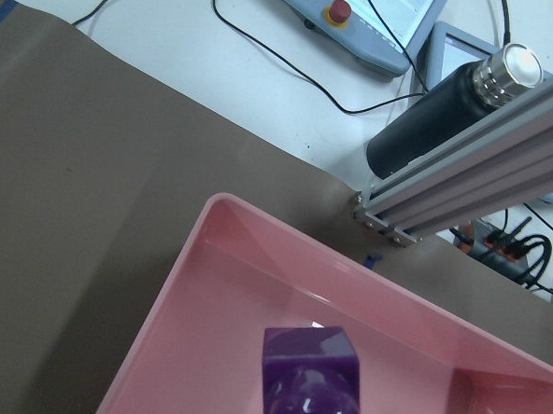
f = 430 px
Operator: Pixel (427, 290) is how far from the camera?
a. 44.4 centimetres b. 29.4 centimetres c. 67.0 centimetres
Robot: a
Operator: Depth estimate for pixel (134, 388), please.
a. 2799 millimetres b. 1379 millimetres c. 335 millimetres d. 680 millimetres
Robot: c
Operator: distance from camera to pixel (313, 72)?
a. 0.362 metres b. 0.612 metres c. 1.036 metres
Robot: b
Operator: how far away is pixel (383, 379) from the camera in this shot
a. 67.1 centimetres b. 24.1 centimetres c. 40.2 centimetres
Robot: c
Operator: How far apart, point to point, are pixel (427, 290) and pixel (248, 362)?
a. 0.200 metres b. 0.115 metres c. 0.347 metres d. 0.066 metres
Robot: a
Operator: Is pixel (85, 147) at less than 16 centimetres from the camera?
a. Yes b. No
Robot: b
